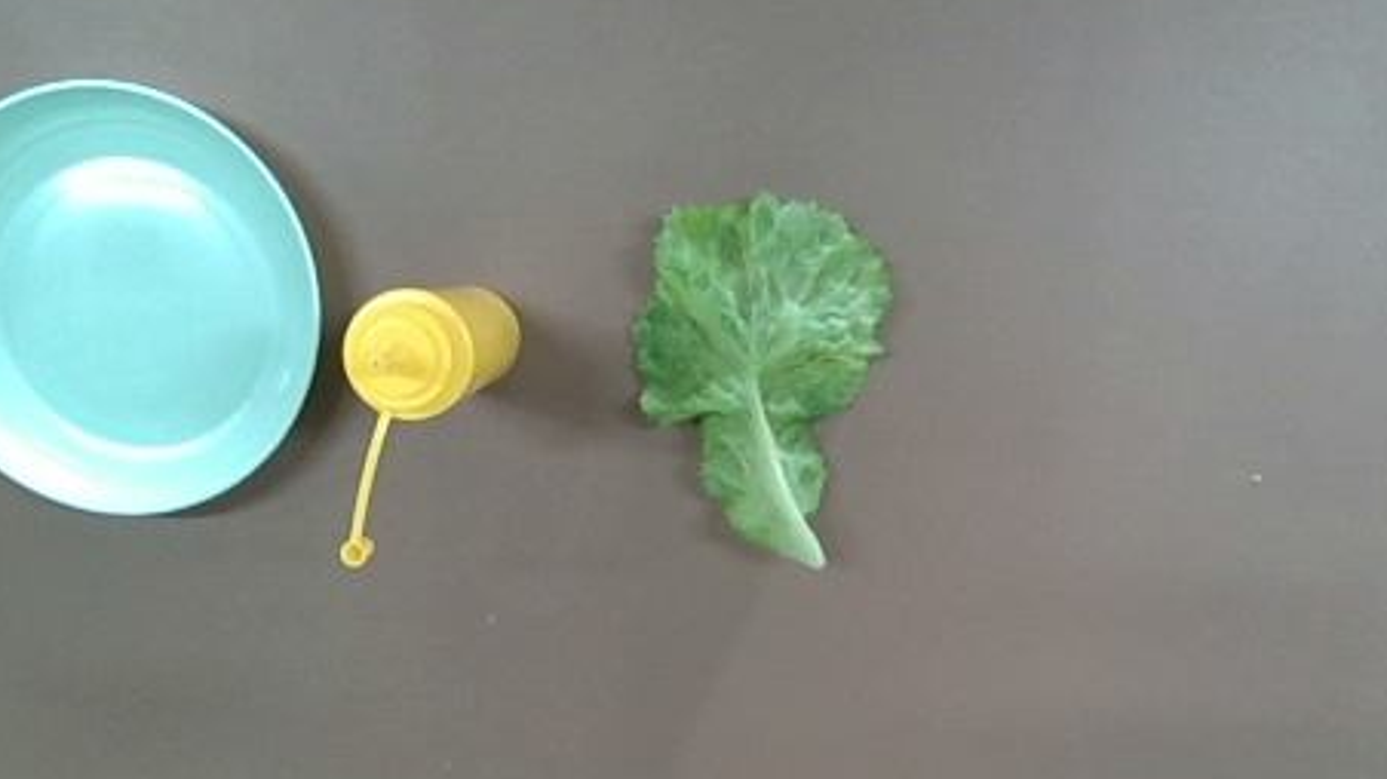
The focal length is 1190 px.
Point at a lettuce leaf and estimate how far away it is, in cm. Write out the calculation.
Position in the image: (759, 345)
Edge pixels: (713, 497), (795, 201)
Apparent span = √((795 - 713)² + (497 - 201)²) = 307 px
True span ≈ 14.2 cm
Depth = focal length × true span / apparent span = 1190 × 14.2 / 307 = 55.0 cm
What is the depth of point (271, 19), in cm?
54.3
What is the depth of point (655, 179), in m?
0.55
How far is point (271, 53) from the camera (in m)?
0.55
